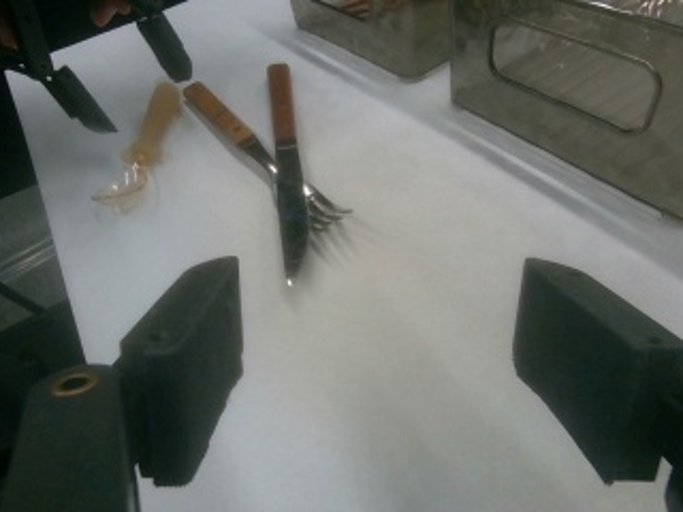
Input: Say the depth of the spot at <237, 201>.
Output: 25.7 centimeters
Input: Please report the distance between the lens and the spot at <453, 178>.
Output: 24.1 centimeters
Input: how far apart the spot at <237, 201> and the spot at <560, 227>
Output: 16.4 centimeters
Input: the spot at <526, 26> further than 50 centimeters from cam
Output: No
